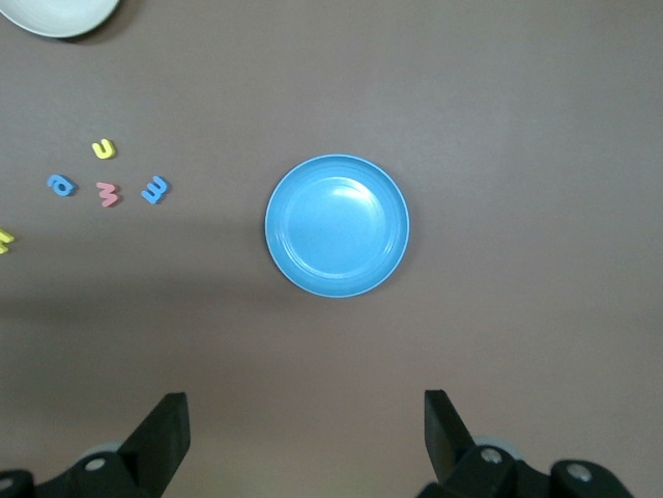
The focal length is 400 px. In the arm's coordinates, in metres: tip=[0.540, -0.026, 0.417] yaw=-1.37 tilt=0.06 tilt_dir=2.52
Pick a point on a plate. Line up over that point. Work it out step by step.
Plate: pixel (337, 220)
Going straight down, the gripper lands at: (337, 246)
Offset right in the picture ≈ 0.000 m
Offset up in the picture ≈ 0.037 m
Picture right, in the arm's axes = (cos(yaw), sin(yaw)) = (cos(-1.37), sin(-1.37)) = (0.199, -0.980)
Picture up, in the arm's axes = (-sin(yaw), cos(yaw)) = (0.980, 0.199)
Move = offset right · picture right + offset up · picture up = 0.000 · (0.199, -0.980) + 0.037 · (0.980, 0.199) = (0.036, 0.007) m
New position = tip + move = (0.540, -0.026) + (0.036, 0.007) = (0.576, -0.019) m
Distance to move = √(0.036² + 0.007²) = 0.037 m
Lined up already (within 0.02 m)? 0.037 ≥ 0.02, so no
